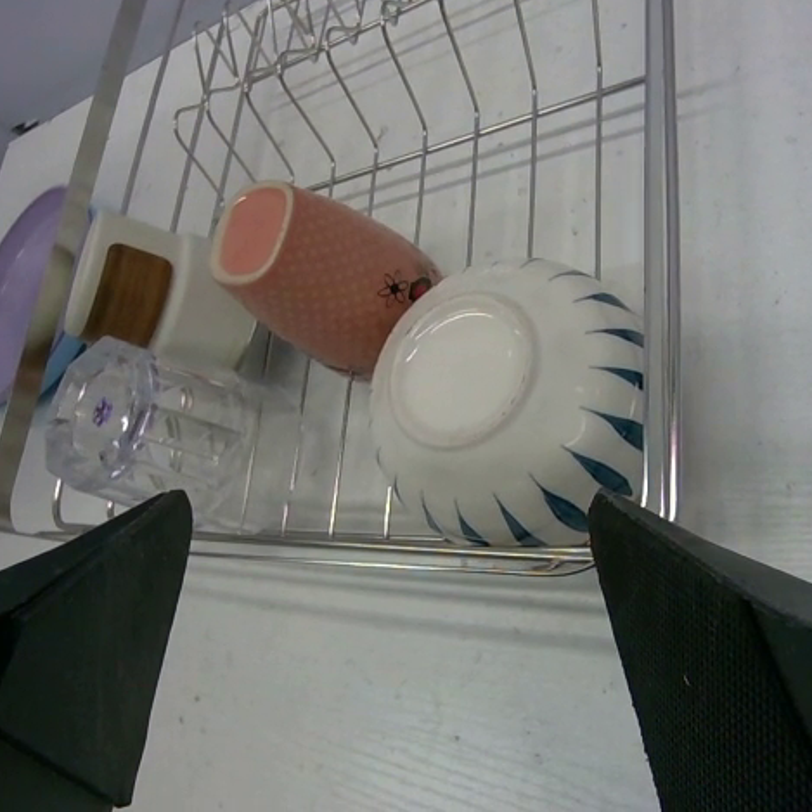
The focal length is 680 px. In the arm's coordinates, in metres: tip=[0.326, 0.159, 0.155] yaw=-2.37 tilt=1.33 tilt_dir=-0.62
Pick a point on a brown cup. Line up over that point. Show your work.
Brown cup: at (326, 279)
Spot straight below the gripper: (553, 553)
Offset right in the image ≈ -0.060 m
Offset up in the image ≈ 0.100 m
Image right, in the arm's axes = (cos(yaw), sin(yaw)) = (cos(-2.37), sin(-2.37)) = (-0.717, -0.697)
Image up, in the arm's axes = (-sin(yaw), cos(yaw)) = (0.697, -0.717)
Move = offset right × image right + offset up × image up = -0.060 × (-0.717, -0.697) + 0.100 × (0.697, -0.717) = (0.113, -0.030) m
Goal = tip + move = (0.326, 0.159) + (0.113, -0.030) = (0.439, 0.129) m
Distance to move = √(0.113² + (-0.030)²) = 0.117 m
Lined up before the move (within 0.02 m)? 0.117 ≥ 0.02, so no
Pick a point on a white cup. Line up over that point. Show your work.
White cup: at (508, 406)
Spot straight below the gripper: (553, 553)
Offset right in the image ≈ 0.002 m
Offset up in the image ≈ 0.040 m
Image right, in the arm's axes = (cos(yaw), sin(yaw)) = (cos(-2.37), sin(-2.37)) = (-0.717, -0.697)
Image up, in the arm's axes = (-sin(yaw), cos(yaw)) = (0.697, -0.717)
Move = offset right × image right + offset up × image up = 0.002 × (-0.717, -0.697) + 0.040 × (0.697, -0.717) = (0.026, -0.030) m
Goal = tip + move = (0.326, 0.159) + (0.026, -0.030) = (0.352, 0.129) m
Distance to move = √(0.026² + (-0.030)²) = 0.040 m
Lined up before the move (within 0.02 m)? 0.040 ≥ 0.02, so no
